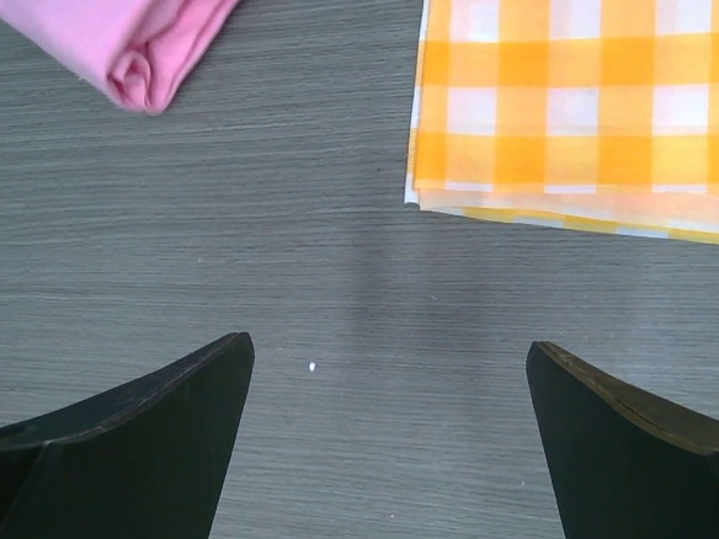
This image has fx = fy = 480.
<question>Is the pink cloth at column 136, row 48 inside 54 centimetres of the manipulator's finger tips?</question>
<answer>Yep.</answer>
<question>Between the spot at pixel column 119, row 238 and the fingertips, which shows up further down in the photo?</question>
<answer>The fingertips.</answer>
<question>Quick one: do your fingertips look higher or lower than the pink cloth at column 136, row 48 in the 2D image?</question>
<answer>Lower.</answer>
